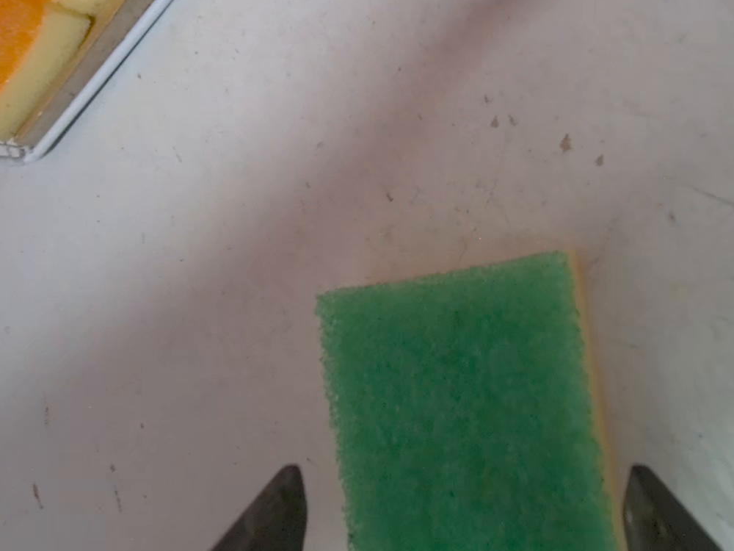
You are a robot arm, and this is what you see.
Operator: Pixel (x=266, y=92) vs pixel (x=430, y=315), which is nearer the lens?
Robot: pixel (x=430, y=315)
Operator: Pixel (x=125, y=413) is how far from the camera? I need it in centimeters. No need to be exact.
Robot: 22
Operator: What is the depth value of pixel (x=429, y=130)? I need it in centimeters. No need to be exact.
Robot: 14
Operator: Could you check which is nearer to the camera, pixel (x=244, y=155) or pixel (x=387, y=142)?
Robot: pixel (x=387, y=142)
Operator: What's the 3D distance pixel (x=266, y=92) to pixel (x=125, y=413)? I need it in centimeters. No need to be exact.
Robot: 13
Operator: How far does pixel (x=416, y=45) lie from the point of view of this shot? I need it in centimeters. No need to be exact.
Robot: 14
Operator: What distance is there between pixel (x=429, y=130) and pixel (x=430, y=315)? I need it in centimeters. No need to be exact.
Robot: 5
